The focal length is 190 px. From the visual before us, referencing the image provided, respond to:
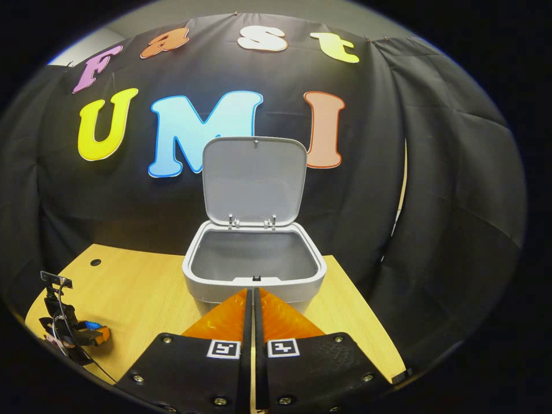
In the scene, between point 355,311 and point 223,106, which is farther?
point 223,106

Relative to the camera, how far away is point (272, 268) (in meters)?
0.42

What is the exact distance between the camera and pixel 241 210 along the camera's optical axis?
35.7 centimetres

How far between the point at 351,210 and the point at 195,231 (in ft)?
1.87

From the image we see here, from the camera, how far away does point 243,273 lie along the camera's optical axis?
0.42m

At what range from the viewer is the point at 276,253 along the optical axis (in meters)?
0.41

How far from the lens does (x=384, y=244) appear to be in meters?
0.66

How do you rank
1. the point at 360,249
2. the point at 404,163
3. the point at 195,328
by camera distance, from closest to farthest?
the point at 195,328, the point at 404,163, the point at 360,249

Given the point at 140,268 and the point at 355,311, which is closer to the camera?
the point at 355,311

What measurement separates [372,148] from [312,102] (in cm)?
28.2

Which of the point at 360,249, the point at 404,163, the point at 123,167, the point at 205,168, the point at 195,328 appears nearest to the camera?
the point at 195,328

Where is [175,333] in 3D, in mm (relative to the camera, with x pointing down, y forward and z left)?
(350, 293, 229)

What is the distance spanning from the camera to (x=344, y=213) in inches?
26.13

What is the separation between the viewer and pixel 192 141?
46.2 cm

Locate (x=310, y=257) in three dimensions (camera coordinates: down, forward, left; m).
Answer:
(0.090, 0.281, -0.057)

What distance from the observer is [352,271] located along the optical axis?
72.8 cm

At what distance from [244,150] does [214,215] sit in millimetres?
158

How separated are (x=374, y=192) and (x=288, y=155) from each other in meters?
0.47

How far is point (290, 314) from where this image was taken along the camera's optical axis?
0.10m

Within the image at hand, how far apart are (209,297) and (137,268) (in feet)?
1.70

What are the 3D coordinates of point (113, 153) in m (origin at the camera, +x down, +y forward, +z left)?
(-0.218, 0.417, 0.541)

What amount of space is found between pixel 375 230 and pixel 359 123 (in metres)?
0.46

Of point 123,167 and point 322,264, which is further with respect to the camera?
point 123,167
